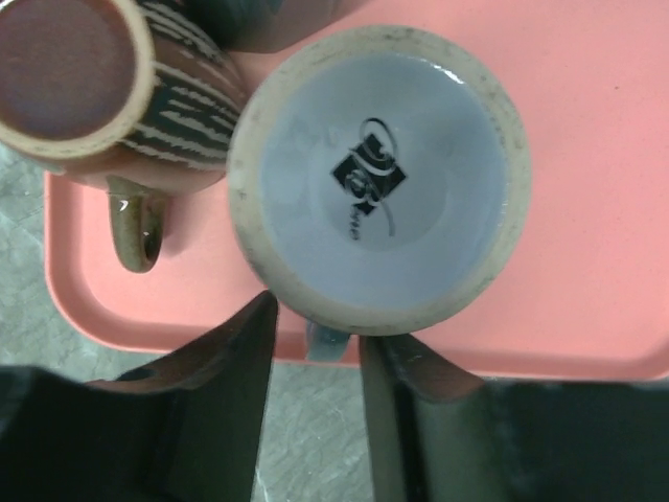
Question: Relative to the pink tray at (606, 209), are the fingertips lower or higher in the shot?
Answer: lower

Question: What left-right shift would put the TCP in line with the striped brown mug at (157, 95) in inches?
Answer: 1.3 inches to the left

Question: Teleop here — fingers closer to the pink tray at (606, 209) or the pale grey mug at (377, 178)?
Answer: the pale grey mug

